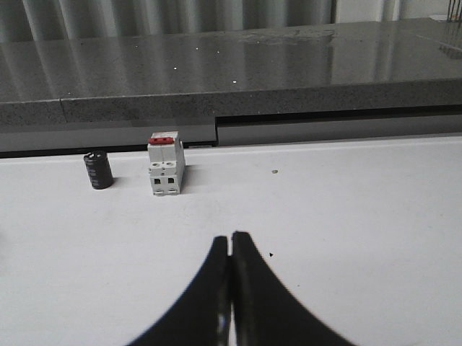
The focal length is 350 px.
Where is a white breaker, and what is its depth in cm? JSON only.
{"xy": [166, 169], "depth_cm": 45.3}
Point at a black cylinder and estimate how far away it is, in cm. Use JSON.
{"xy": [97, 162], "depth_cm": 47.3}
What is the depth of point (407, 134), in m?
0.58
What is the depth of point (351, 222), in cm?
40.0
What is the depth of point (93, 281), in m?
0.35
